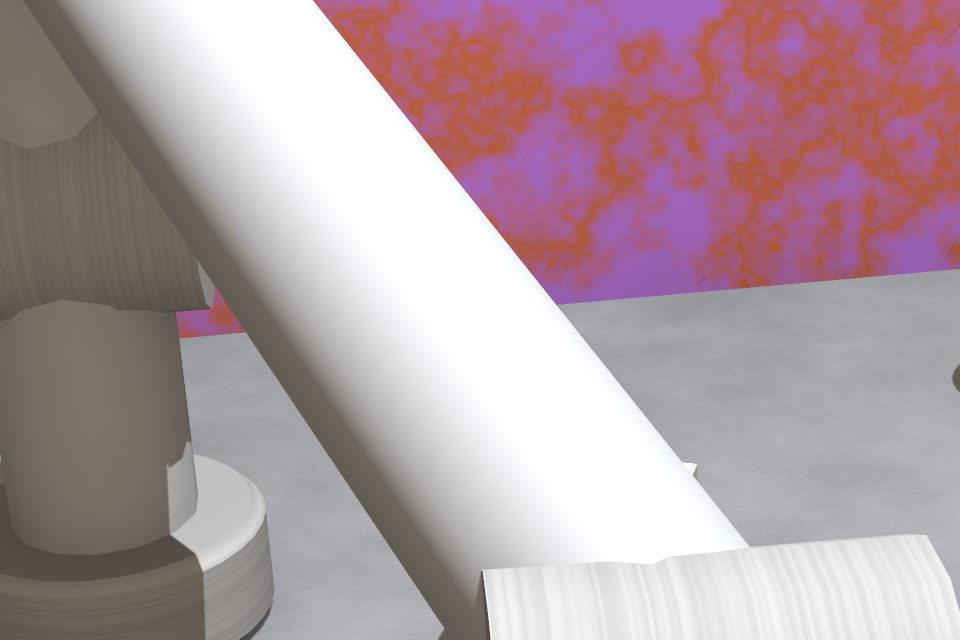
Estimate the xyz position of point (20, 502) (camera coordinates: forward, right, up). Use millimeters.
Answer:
(625, -132, -52)

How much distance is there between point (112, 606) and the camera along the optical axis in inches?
23.89

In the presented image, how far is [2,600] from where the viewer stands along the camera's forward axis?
61.2 cm

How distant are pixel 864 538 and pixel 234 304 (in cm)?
14.2

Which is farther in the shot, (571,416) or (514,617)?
(571,416)

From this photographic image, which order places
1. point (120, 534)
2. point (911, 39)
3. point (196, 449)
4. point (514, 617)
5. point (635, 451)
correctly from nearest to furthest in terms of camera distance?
1. point (514, 617)
2. point (635, 451)
3. point (120, 534)
4. point (196, 449)
5. point (911, 39)

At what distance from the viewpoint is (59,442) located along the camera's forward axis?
2.000 ft

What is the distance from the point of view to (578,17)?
0.835 m

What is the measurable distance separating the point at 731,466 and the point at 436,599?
33.8 cm

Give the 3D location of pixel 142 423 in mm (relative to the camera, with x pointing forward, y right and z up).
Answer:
(615, -95, -29)

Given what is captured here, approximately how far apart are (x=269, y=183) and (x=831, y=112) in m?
0.458

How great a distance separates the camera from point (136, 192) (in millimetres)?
576

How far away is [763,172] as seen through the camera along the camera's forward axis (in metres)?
0.865

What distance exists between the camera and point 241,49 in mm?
461

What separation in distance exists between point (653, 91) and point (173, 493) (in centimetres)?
30.3

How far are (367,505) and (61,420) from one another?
0.683 feet

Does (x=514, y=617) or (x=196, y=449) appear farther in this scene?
(x=196, y=449)

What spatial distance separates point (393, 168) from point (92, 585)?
217mm

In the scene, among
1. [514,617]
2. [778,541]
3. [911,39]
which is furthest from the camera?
[911,39]

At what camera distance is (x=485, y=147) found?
0.851 metres

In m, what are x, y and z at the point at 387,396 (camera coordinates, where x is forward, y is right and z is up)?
(0.410, -0.017, -0.014)

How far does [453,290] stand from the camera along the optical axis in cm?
41.7
